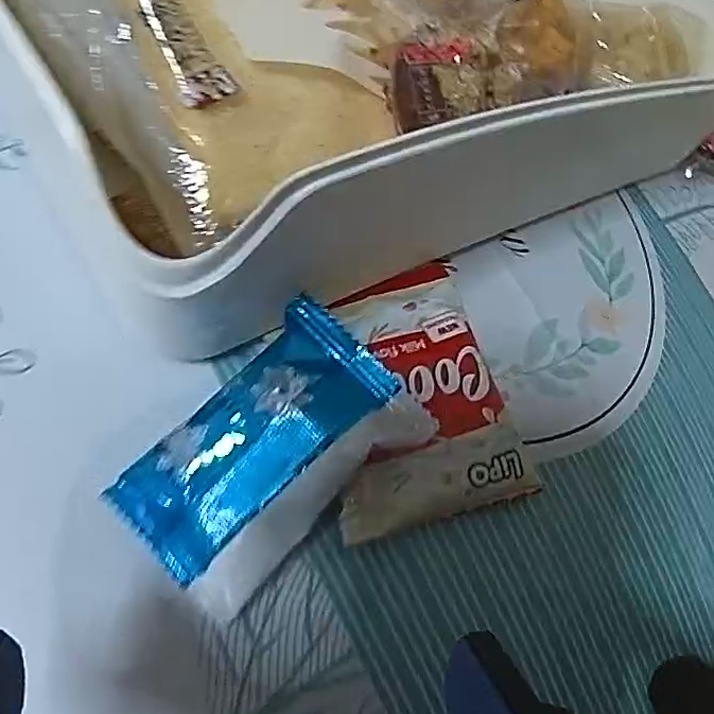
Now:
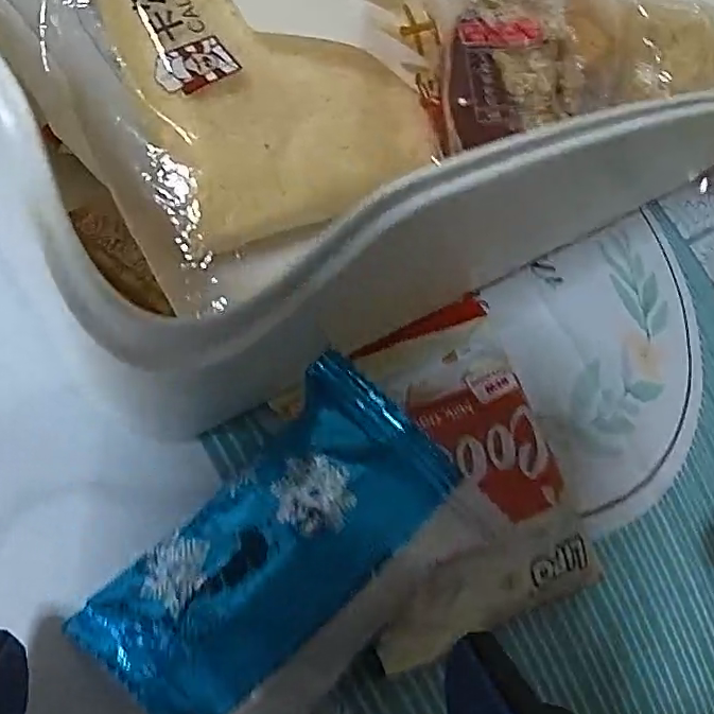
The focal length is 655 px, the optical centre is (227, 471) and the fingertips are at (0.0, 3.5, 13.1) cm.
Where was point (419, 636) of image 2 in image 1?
[371, 514]
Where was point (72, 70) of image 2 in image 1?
[117, 90]
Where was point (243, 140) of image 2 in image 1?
[242, 142]
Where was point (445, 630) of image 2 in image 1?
[392, 512]
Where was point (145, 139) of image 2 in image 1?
[169, 143]
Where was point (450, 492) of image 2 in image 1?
[389, 399]
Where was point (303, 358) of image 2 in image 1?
[281, 299]
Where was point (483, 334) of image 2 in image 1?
[443, 291]
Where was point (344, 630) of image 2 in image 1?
[304, 496]
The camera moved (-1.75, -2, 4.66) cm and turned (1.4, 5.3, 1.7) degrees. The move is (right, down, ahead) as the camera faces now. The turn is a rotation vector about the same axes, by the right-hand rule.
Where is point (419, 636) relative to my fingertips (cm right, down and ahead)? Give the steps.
Same point in image 1: (371, 514)
Lens distortion: small
With the camera's turn undone = (371, 514) rotated by (-1.4, -5.3, -1.7) degrees = (310, 526)
Disparity in y = 526 - 636 = -110 px
Pixels from centre = 526 - 471 = 55 px
Depth = (focal length * move down - pixels from centre * move ahead) / disparity = (655 * (-2) - 55 * 4.66) / (-110) = (-1310 - 256.3) / (-110) = -1566.3 / (-110) = 14.2 cm
Right of the camera ≈ 4.4 cm
Down from the camera ≈ 3.8 cm
From the fingertips = (right, down, depth) - fingertips = (4.4, 3.8, 14.2) - (0.0, 3.5, 13.1) = (4.4, 0.3, 1.1) cm
Between the fingers? maybe
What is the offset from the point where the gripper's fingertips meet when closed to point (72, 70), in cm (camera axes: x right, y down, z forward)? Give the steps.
Same point in image 1: (117, 90)
Lens distortion: too large to triangulate
Depth by eye ≈ 12.0 cm
Right of the camera ≈ -3.4 cm
Down from the camera ≈ -8.7 cm
From the fingertips = (right, down, depth) - fingertips = (-3.4, -8.7, 12.0) - (0.0, 3.5, 13.1) = (-3.4, -12.2, -1.1) cm
Between the fingers? no
